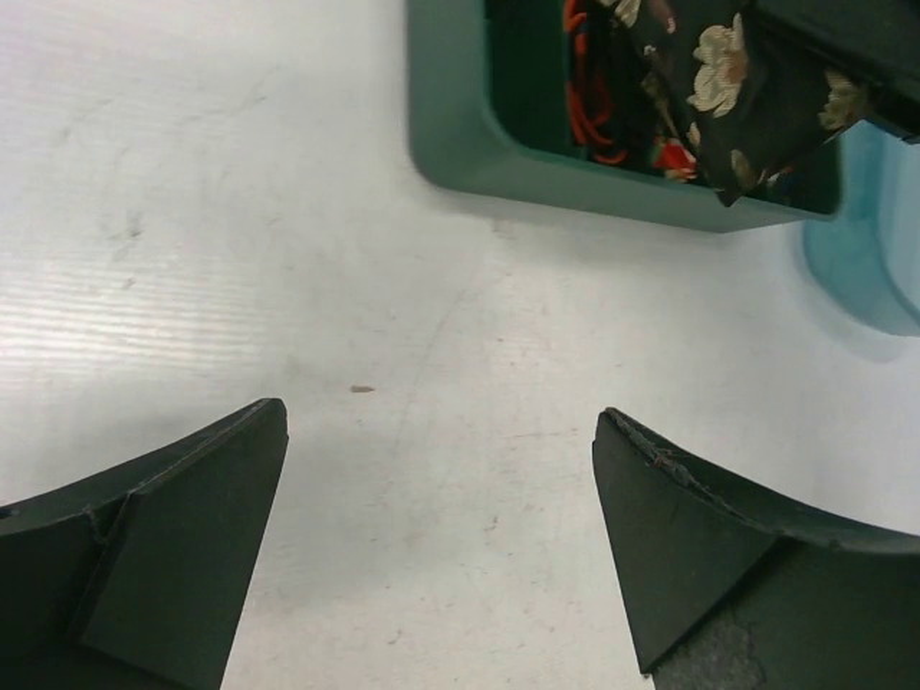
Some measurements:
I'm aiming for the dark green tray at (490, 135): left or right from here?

right

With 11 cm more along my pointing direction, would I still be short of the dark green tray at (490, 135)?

yes

